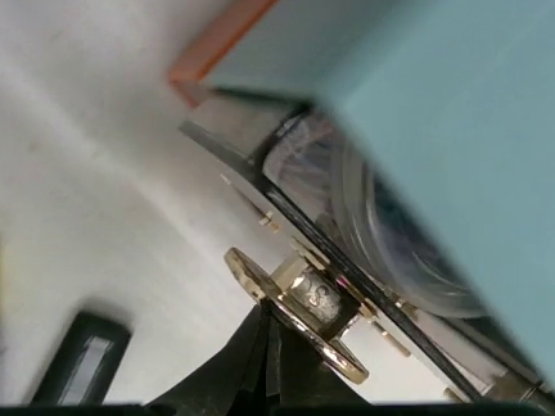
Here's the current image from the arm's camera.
point (410, 10) depth from viewpoint: 6.2 centimeters
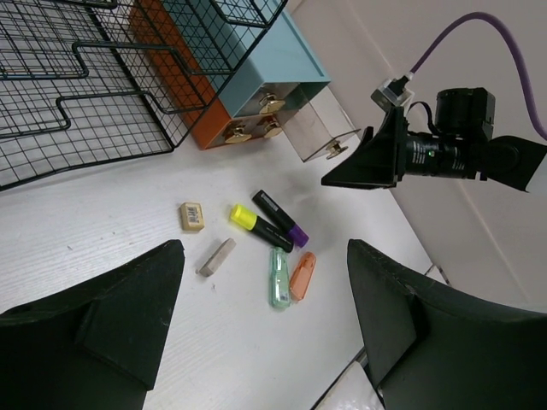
point (92, 378) depth from viewpoint: 7.6 centimeters
